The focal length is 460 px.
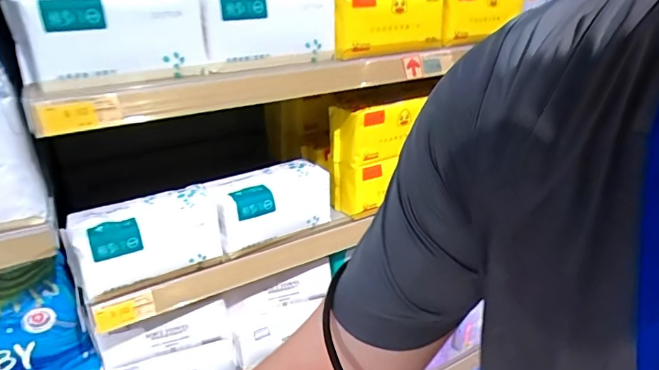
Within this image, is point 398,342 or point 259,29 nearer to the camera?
point 398,342

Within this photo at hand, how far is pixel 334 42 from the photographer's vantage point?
0.701 metres

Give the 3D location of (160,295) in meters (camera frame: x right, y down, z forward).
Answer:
(-0.256, 0.168, 0.695)

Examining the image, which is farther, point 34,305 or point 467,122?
point 34,305

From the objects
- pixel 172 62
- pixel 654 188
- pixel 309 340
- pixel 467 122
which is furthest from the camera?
pixel 172 62

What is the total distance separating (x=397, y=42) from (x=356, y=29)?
8.4 centimetres

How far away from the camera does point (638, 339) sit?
0.188 meters

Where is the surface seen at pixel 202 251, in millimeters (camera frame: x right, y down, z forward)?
(-196, 103, 710)

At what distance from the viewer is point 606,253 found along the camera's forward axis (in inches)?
7.56

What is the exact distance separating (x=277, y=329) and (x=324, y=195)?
0.280m

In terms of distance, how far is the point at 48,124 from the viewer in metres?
0.519

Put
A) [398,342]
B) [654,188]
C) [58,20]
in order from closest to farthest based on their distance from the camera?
[654,188] < [398,342] < [58,20]

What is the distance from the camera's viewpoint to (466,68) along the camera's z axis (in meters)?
0.261

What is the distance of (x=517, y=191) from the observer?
0.219m

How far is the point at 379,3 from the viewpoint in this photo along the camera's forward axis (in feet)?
2.299

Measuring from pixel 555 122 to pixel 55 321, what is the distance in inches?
29.11

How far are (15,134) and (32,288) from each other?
0.826 feet

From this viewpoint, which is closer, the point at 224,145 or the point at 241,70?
the point at 241,70

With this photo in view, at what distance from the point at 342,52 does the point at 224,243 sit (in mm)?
352

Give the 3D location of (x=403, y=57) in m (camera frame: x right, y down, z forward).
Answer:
(0.120, -0.209, 0.753)

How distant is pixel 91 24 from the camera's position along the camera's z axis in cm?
54.8

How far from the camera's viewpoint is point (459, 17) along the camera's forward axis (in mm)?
797

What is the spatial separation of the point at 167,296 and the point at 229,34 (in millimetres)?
397
